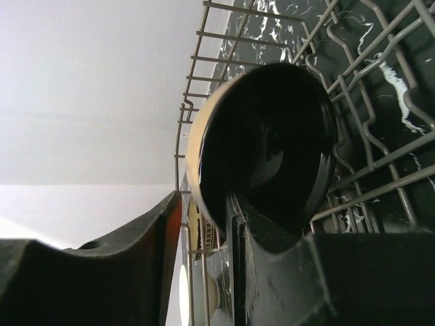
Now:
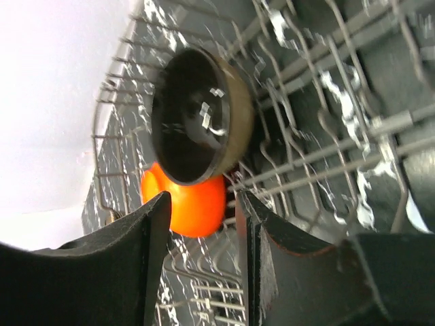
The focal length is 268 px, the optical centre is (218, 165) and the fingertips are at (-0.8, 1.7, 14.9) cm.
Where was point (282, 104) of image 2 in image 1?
[361, 94]
